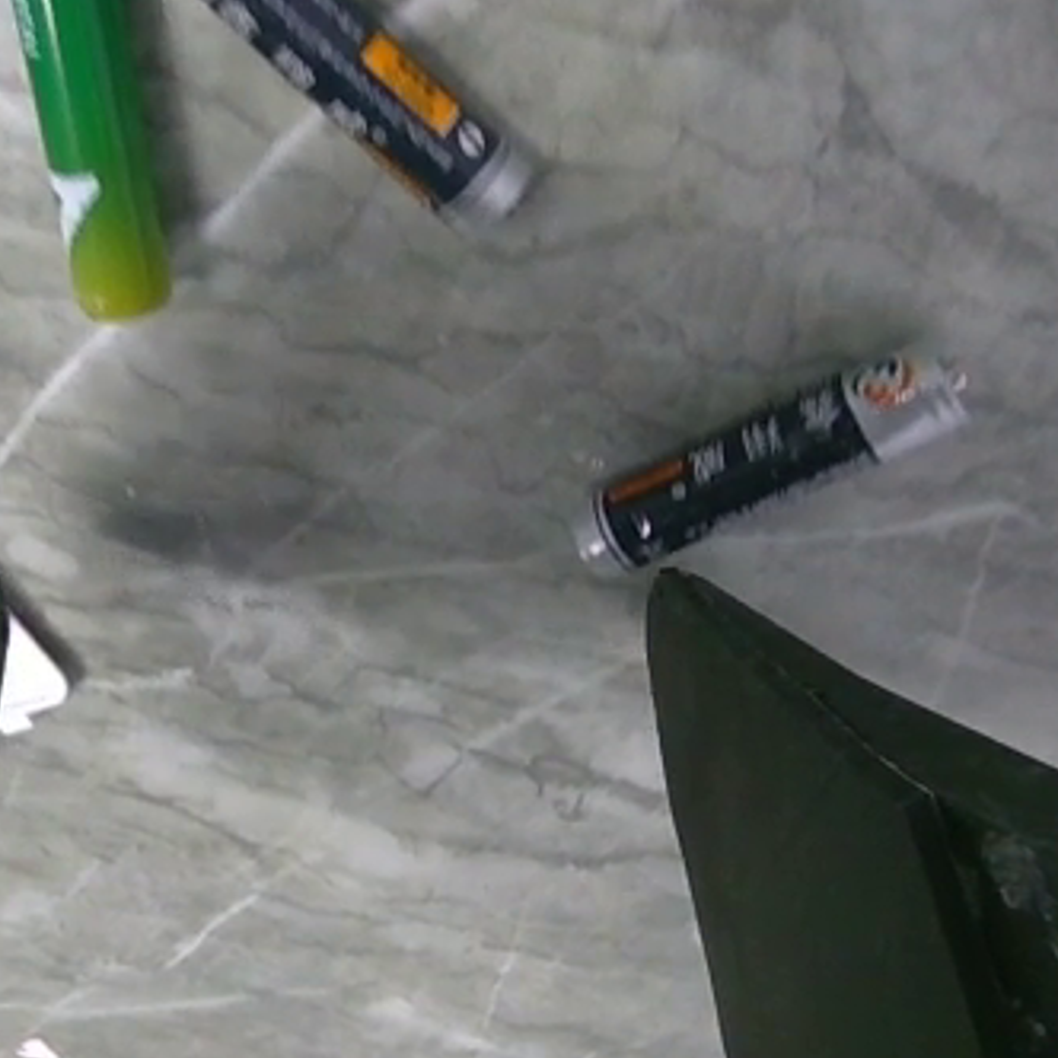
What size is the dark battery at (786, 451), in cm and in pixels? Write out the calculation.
Physical span: about 4.6 cm
Edges: (577, 543), (962, 374)
Span in the image = sqrt((962 - 577)^2 + (543 - 374)^2) = 420 px
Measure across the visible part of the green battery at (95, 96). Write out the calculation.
Physical span: about 1.0 cm
Edges: (36, 107), (140, 88)
Span in the image = sqrt((140 - 36)^2 + (107 - 88)^2) = 106 px
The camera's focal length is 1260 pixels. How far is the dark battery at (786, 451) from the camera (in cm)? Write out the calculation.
Distance from the camera = focal length * physical span / span in the image = 1260 * 4.6 / 420 = 13.8 cm
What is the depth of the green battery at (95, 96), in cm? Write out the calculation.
Distance from the camera = focal length * physical span / span in the image = 1260 * 1.0 / 106 = 11.9 cm
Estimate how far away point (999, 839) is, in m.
0.070
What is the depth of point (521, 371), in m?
0.138
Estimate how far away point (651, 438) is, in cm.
14.0
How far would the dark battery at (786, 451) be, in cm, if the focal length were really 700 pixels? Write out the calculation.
Distance from the camera = focal length * physical span / span in the image = 700 * 4.6 / 420 = 7.7 cm
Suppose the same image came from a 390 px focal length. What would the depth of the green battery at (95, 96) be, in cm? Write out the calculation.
Distance from the camera = focal length * physical span / span in the image = 390 * 1.0 / 106 = 3.7 cm
